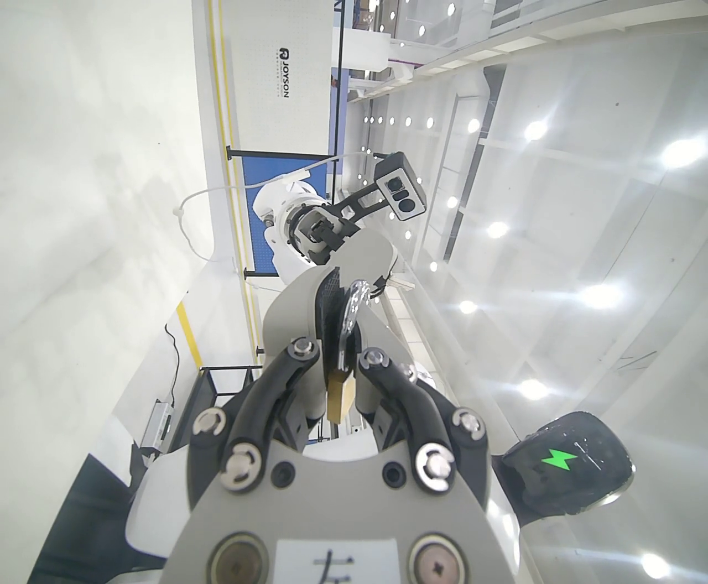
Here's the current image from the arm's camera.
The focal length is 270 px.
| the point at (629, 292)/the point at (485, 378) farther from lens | the point at (485, 378) |
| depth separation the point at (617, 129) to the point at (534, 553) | 2 ft |
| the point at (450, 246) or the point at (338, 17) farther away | the point at (450, 246) |
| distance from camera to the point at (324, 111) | 8 ft |
